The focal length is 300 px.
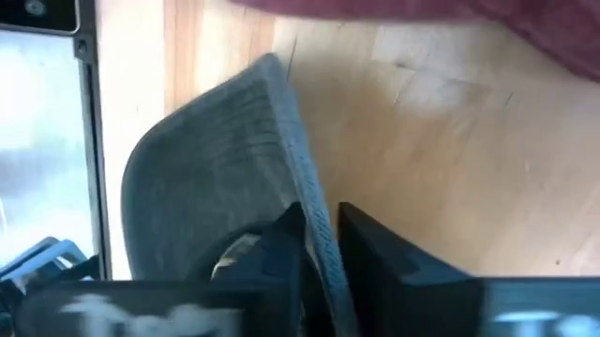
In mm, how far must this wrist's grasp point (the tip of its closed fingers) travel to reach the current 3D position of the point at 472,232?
57

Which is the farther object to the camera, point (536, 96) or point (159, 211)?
point (159, 211)

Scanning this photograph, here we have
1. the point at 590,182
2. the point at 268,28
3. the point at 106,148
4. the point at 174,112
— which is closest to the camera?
the point at 590,182

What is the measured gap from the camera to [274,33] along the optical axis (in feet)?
0.443

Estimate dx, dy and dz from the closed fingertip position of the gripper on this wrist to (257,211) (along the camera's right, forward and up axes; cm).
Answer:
(-3.1, 4.3, -0.2)

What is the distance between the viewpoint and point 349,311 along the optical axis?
0.085 m

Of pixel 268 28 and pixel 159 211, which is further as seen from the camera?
pixel 159 211

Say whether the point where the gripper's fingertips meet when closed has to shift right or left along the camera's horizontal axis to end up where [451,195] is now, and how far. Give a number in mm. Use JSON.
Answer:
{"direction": "right", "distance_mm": 48}

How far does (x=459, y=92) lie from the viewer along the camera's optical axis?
0.105 meters

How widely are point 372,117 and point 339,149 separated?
0.067 feet

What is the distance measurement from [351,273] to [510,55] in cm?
8.5

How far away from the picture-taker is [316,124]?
5.39 inches

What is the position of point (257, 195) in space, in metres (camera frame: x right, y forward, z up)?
(-0.021, 0.150, -0.013)

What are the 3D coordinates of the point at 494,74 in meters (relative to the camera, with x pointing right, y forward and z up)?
(0.064, 0.099, 0.031)

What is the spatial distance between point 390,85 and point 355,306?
80 millimetres

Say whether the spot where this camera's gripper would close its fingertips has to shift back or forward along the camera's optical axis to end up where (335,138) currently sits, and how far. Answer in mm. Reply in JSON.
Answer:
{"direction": "forward", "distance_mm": 25}

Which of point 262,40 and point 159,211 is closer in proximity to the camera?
point 262,40

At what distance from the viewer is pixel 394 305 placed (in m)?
0.061

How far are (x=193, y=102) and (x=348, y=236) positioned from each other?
113mm

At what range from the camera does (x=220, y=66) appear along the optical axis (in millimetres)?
155

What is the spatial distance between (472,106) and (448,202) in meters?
0.037

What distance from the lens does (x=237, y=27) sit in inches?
5.67

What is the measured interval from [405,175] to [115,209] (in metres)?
0.234

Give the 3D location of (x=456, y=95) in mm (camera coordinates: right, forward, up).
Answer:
(55, 106, 26)

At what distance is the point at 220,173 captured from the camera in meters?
0.158

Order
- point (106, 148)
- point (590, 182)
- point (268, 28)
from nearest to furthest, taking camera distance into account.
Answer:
point (590, 182)
point (268, 28)
point (106, 148)

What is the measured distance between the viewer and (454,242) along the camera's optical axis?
12.0 centimetres
